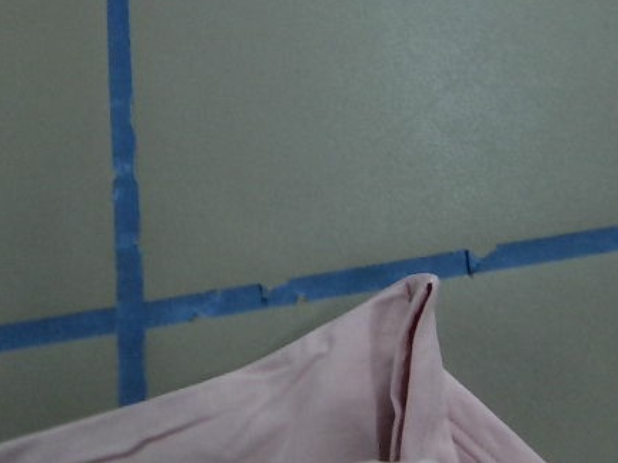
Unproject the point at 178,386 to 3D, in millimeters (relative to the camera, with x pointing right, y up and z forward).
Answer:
(-44, -53, 232)

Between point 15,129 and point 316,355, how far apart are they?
157 mm

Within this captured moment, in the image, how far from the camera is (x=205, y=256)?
0.251m

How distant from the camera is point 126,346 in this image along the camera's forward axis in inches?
9.40

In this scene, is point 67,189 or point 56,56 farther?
point 56,56

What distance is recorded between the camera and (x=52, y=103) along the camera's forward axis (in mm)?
281

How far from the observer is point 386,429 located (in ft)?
0.719

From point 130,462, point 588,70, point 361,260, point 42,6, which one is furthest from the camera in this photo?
point 42,6

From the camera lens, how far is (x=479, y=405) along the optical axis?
225mm

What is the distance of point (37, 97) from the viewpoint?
0.928 feet

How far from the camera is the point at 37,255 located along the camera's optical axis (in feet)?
0.831

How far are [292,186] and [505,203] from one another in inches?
3.29

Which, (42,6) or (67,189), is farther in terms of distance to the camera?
(42,6)

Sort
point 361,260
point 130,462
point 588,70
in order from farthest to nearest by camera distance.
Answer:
1. point 588,70
2. point 361,260
3. point 130,462

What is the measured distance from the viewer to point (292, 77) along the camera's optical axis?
0.282 meters

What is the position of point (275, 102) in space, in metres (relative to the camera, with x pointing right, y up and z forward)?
(-0.014, 0.055, 0.278)

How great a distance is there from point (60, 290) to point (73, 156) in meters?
0.057

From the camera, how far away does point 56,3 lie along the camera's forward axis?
0.303 metres

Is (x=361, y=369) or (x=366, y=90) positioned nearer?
(x=361, y=369)

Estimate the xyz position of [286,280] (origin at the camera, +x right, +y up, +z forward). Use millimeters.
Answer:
(-8, -18, 246)

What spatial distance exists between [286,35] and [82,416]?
175mm

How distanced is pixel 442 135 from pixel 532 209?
47mm
